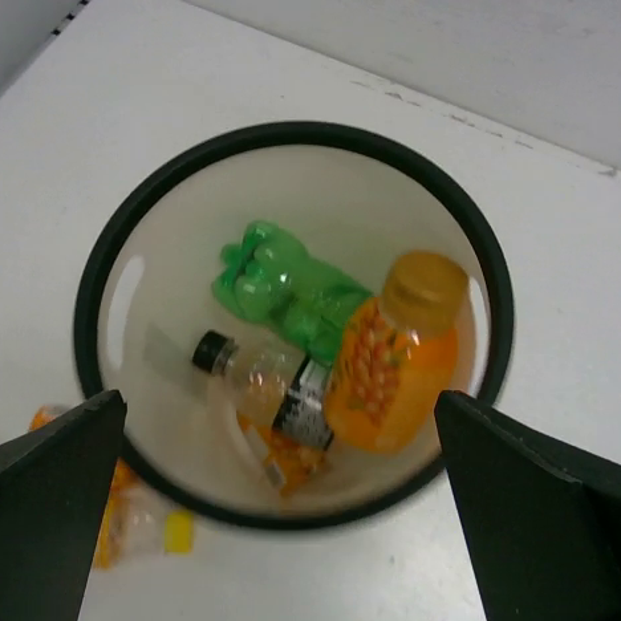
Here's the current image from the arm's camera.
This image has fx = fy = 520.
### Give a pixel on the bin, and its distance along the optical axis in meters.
292,130, 0.258 m

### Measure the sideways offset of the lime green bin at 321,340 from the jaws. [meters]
No lime green bin in view.

